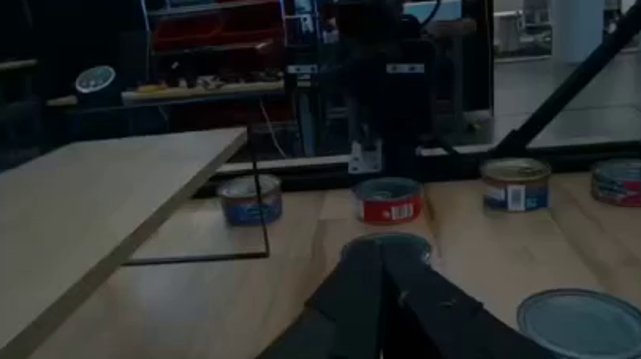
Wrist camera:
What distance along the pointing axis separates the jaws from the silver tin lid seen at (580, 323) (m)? 0.197 m
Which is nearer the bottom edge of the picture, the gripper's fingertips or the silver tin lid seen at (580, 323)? The silver tin lid seen at (580, 323)
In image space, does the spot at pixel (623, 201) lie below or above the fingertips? Above
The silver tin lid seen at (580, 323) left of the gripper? No
